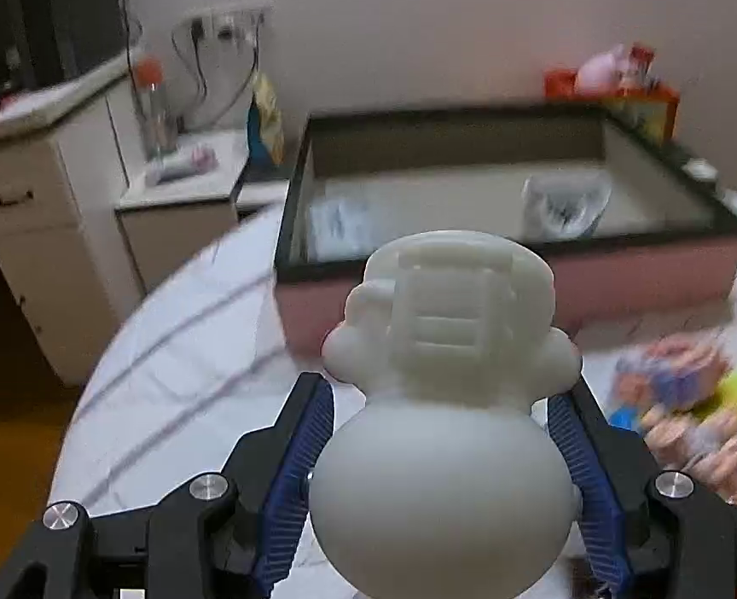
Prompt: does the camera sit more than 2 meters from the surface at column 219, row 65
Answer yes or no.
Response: no

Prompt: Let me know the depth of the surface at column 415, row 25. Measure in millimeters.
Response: The depth is 1219 millimeters.

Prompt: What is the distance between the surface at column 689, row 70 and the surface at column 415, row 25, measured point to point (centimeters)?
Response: About 85.1 centimeters, straight-line.

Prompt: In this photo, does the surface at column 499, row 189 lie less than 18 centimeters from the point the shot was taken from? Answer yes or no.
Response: no

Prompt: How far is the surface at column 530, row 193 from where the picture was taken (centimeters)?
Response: Looks like 31.6 centimeters.

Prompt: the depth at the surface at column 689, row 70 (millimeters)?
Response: Roughly 1259 millimeters from the viewpoint.

